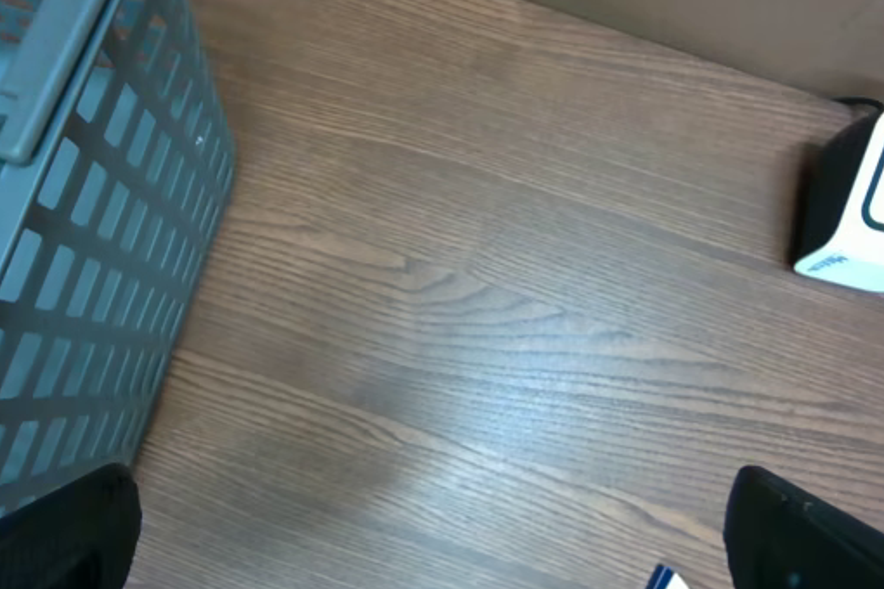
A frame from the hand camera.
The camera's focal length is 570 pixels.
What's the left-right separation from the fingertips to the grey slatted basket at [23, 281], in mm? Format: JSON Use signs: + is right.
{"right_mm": -145}
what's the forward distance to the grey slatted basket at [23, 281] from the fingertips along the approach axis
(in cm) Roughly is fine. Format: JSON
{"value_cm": 11}
